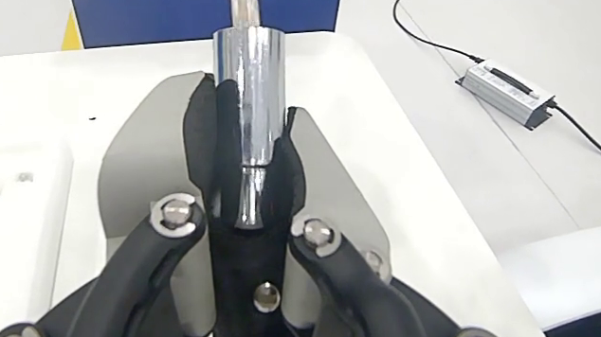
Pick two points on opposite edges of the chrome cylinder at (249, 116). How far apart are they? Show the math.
Actual span ~ 5.0 cm
Edge pixels: (248, 26), (251, 228)
Span in the image = sqrt((251 - 248)**2 + (228 - 26)**2) = 202 px
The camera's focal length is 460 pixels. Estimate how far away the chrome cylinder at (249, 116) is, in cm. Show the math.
Distance = focal length * actual span / span in the image = 460 * 5.0 / 202 = 11.4 cm
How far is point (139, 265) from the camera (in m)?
0.078
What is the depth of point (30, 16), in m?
1.808
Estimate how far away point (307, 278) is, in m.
0.084
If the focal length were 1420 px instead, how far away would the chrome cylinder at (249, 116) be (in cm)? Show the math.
Distance = focal length * actual span / span in the image = 1420 * 5.0 / 202 = 35.1 cm
